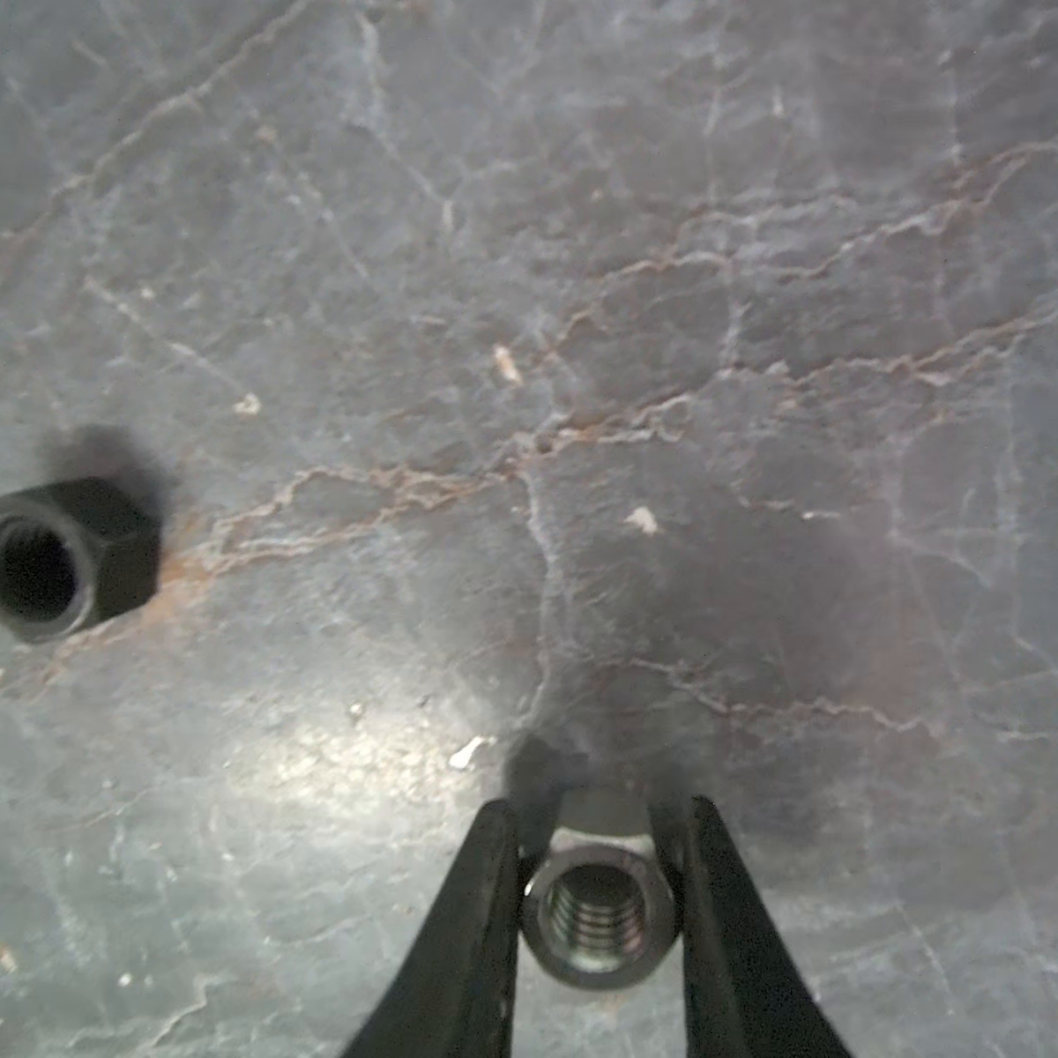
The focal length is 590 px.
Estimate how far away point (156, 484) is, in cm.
9.5
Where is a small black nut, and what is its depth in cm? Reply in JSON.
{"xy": [65, 548], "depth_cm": 9.2}
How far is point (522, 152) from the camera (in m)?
0.083
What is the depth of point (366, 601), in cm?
9.6
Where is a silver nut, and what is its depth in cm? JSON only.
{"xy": [600, 927], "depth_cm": 7.3}
